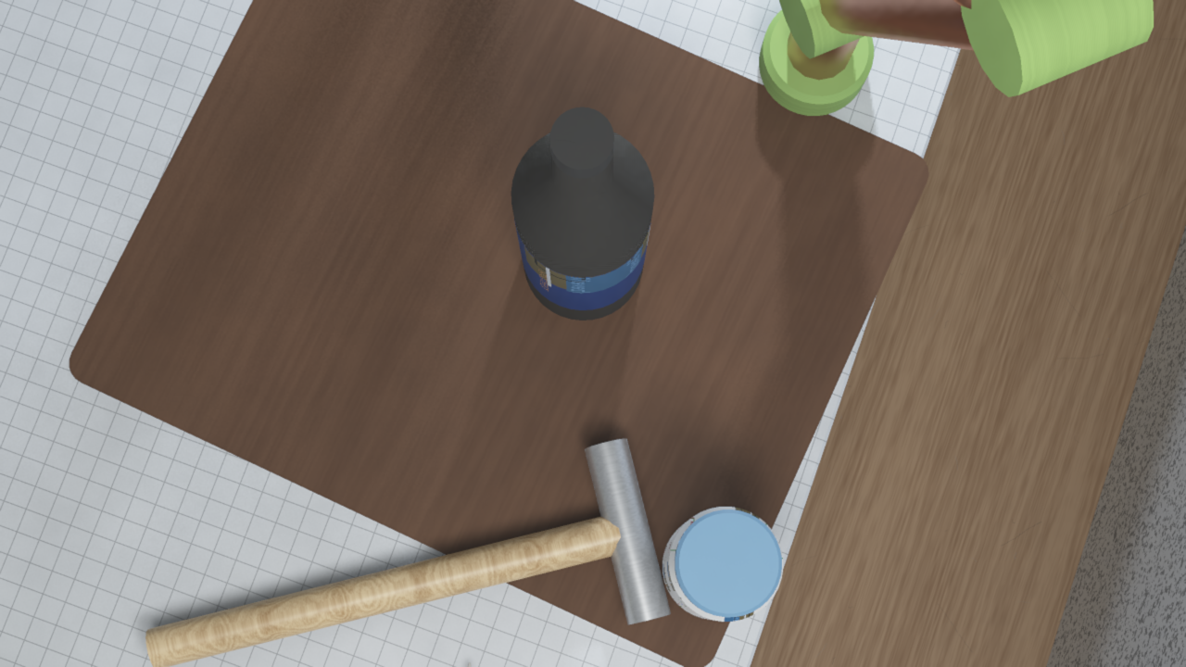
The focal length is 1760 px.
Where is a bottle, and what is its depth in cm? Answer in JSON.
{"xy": [583, 216], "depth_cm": 88.9}
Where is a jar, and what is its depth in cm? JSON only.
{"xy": [723, 564], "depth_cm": 97.1}
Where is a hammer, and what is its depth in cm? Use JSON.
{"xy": [450, 575], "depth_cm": 106.1}
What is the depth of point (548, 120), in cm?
112.9
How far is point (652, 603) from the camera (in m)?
1.058
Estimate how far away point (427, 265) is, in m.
1.115
